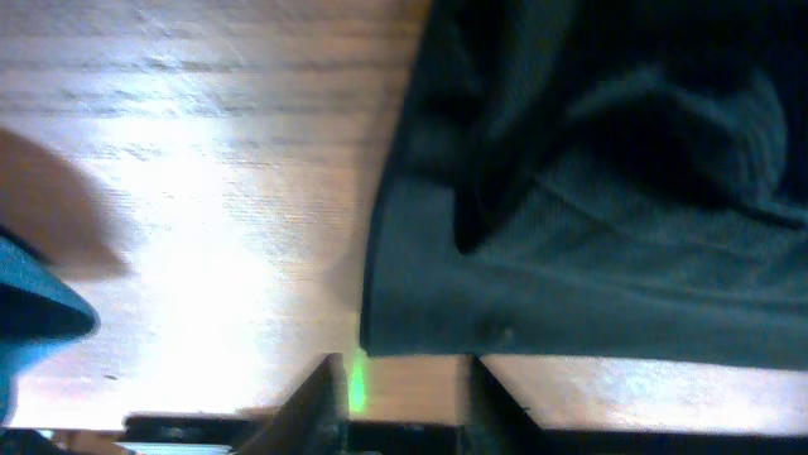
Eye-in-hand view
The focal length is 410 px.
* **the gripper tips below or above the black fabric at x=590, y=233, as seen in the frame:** below
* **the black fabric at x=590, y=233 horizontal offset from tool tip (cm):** 5.3 to the right
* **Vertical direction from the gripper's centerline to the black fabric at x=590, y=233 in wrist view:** up
